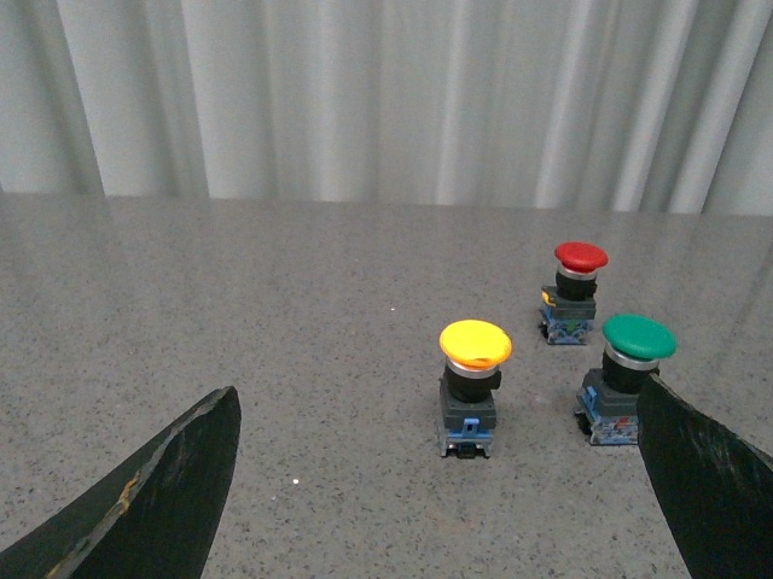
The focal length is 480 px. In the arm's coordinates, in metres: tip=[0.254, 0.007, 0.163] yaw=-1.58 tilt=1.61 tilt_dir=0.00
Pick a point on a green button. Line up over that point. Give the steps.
Green button: at (628, 380)
Spot straight below the gripper: below the image
Offset right in the image ≈ 0.129 m
Offset up in the image ≈ 0.134 m
Image right, in the arm's axes = (cos(yaw), sin(yaw)) = (cos(-1.58), sin(-1.58)) = (-0.009, -1.000)
Image up, in the arm's axes = (-sin(yaw), cos(yaw)) = (1.000, -0.009)
Move = offset right × image right + offset up × image up = 0.129 × (-0.009, -1.000) + 0.134 × (1.000, -0.009) = (0.133, -0.130) m
Target = tip + move = (0.254, 0.007) + (0.133, -0.130) = (0.387, -0.123) m
Distance to move = √(0.133² + (-0.130)²) = 0.186 m
Lined up already (within 0.02 m)? 0.186 ≥ 0.02, so no
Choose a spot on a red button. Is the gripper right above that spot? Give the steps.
Red button: at (576, 291)
Spot straight below the gripper: below the image
Offset right in the image ≈ 0.137 m
Offset up in the image ≈ 0.241 m
Image right, in the arm's axes = (cos(yaw), sin(yaw)) = (cos(-1.58), sin(-1.58)) = (-0.009, -1.000)
Image up, in the arm's axes = (-sin(yaw), cos(yaw)) = (1.000, -0.009)
Move = offset right × image right + offset up × image up = 0.137 × (-0.009, -1.000) + 0.241 × (1.000, -0.009) = (0.240, -0.139) m
Target = tip + move = (0.254, 0.007) + (0.240, -0.139) = (0.494, -0.132) m
Distance to move = √(0.240² + (-0.139)²) = 0.277 m
Lined up (within 0.02 m)? 0.277 ≥ 0.02, so no
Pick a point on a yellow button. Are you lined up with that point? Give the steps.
Yellow button: at (471, 386)
Spot straight below the gripper: below the image
Offset right in the image ≈ 0.040 m
Offset up in the image ≈ 0.124 m
Image right, in the arm's axes = (cos(yaw), sin(yaw)) = (cos(-1.58), sin(-1.58)) = (-0.009, -1.000)
Image up, in the arm's axes = (-sin(yaw), cos(yaw)) = (1.000, -0.009)
Move = offset right × image right + offset up × image up = 0.040 × (-0.009, -1.000) + 0.124 × (1.000, -0.009) = (0.124, -0.041) m
Target = tip + move = (0.254, 0.007) + (0.124, -0.041) = (0.378, -0.034) m
Distance to move = √(0.124² + (-0.041)²) = 0.131 m
Lined up (within 0.02 m)? 0.131 ≥ 0.02, so no
